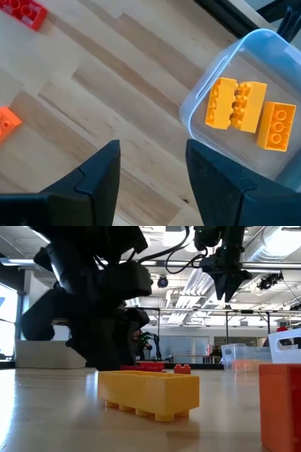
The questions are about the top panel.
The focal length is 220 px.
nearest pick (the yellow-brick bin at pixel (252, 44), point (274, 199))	Point (274, 199)
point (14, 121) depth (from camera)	28 cm
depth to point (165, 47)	30 cm
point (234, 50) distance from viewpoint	24 cm
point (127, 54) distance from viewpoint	30 cm
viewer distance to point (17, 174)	30 cm
